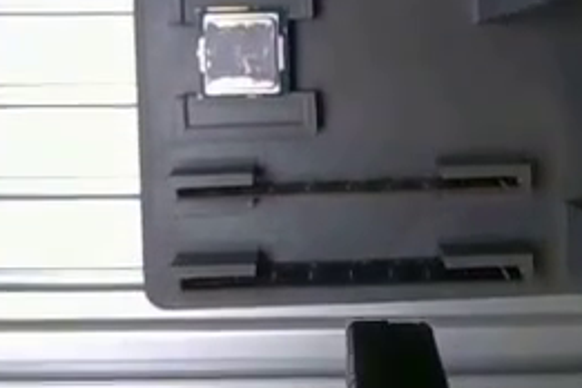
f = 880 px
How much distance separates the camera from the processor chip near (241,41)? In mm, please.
Somewhere near 356 millimetres.
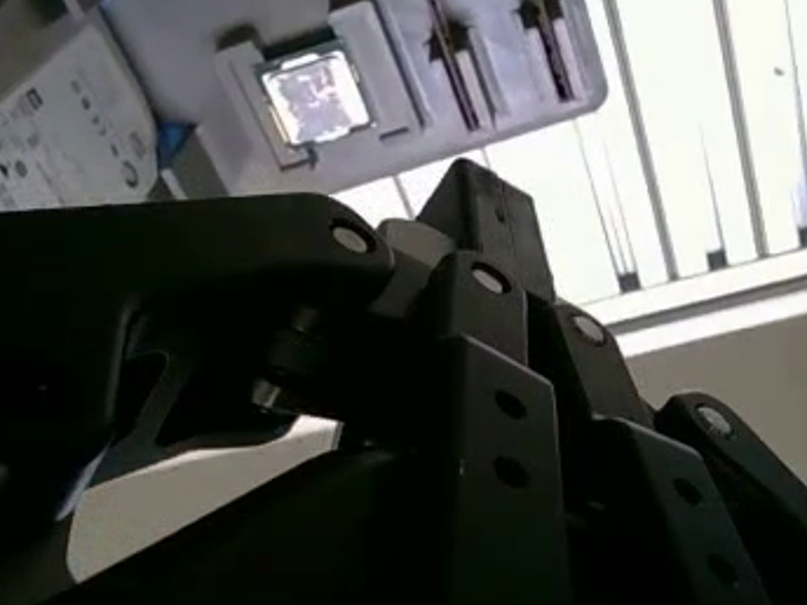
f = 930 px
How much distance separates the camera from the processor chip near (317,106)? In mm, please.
Somewhere near 354 millimetres.
